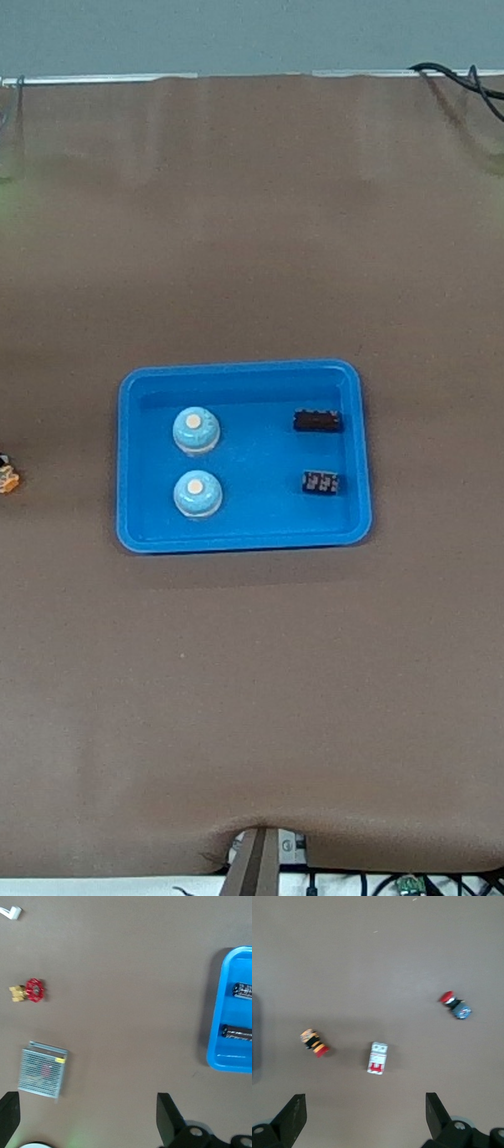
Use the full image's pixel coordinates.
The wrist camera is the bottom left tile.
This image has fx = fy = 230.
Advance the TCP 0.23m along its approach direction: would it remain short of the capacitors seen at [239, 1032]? Yes
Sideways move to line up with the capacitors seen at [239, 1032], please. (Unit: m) 0.296 to the right
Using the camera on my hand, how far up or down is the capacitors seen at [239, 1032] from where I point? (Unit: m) 0.002 up
